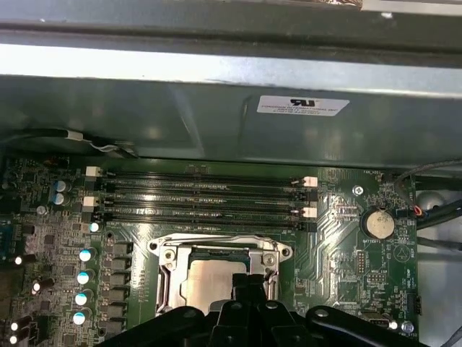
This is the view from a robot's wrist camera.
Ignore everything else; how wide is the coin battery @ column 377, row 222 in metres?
roughly 0.023 m
